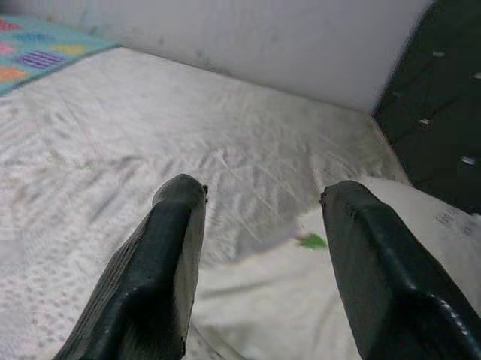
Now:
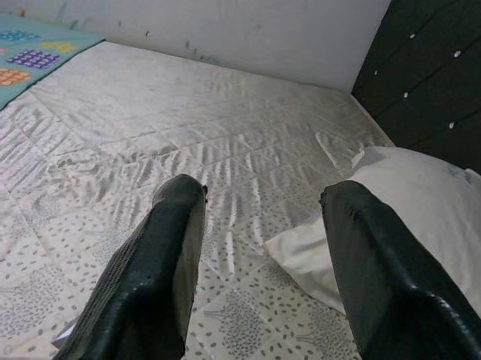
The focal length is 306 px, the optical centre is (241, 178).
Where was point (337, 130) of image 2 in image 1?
[340, 155]
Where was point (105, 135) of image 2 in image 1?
[70, 138]
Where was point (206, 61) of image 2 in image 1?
[217, 71]
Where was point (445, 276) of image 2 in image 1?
on the gripper
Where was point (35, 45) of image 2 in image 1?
[46, 46]
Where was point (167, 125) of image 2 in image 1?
[142, 133]
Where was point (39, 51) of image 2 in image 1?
[47, 52]
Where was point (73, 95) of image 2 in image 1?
[59, 96]
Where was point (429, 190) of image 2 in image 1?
hidden
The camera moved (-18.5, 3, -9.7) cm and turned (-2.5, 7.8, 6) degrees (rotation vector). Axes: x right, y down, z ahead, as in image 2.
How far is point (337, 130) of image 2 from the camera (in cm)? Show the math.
Same point in image 1: (340, 155)
Lens distortion: small
Without the rotation = (340, 155) rotated by (2.5, -7.8, -6) degrees = (293, 135)
Parallax in x = 293 − 337 = -44 px
Pixels from centre = 293 − 241 = 52 px
Depth = (focal length × move right − pixels from centre × move ahead) ÷ parallax = (306 × (-18.5) − 52 × (-9.7)) ÷ (-44) = (-5661 − (-504.4)) ÷ (-44) = -5156.6 ÷ (-44) = 117.2 cm
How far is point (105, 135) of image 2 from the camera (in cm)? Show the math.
Same point in image 1: (70, 138)
Lens distortion: small
Without the rotation = (70, 138) rotated by (2.5, -7.8, -6) degrees = (5, 142)
Parallax in x = 5 − 105 = -100 px
Pixels from centre = 5 − 241 = -236 px
Depth = (focal length × move right − pixels from centre × move ahead) ÷ parallax = (306 × (-18.5) − (-236) × (-9.7)) ÷ (-100) = (-5661 − 2289.2) ÷ (-100) = -7950.2 ÷ (-100) = 79.5 cm
